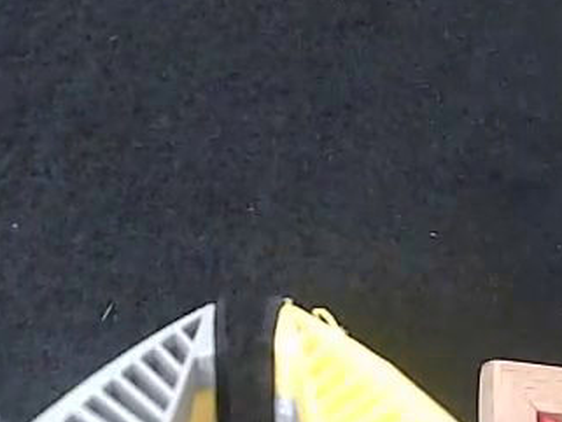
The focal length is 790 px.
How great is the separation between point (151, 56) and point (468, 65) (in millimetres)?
83

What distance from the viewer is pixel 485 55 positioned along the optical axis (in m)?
0.214

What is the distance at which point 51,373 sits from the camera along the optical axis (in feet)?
0.552

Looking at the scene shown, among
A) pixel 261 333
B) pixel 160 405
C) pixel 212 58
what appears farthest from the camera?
pixel 212 58

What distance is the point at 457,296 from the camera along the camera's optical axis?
0.187 m

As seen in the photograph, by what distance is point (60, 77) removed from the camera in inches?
7.66

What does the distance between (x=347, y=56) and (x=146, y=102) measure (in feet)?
0.177

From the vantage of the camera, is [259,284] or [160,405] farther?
[259,284]

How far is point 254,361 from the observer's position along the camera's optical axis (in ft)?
0.575

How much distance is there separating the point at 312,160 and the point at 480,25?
6.4 centimetres

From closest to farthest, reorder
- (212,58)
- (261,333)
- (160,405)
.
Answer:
(160,405)
(261,333)
(212,58)

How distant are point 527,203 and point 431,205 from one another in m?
0.025

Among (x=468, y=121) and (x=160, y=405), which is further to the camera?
(x=468, y=121)

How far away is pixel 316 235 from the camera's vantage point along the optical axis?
0.188 metres

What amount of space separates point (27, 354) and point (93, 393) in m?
0.068

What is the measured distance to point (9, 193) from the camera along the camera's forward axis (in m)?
0.182

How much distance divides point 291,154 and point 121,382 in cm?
9.6

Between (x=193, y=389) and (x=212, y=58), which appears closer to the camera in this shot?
(x=193, y=389)

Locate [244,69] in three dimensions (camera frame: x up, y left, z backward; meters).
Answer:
(0.036, 0.009, -0.202)

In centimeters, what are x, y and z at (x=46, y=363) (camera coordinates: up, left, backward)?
(-3.2, 5.0, -16.9)

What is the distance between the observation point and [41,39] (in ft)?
0.649

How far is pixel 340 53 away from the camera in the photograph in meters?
0.208

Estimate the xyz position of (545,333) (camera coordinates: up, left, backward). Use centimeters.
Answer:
(-2.9, -6.2, -18.7)
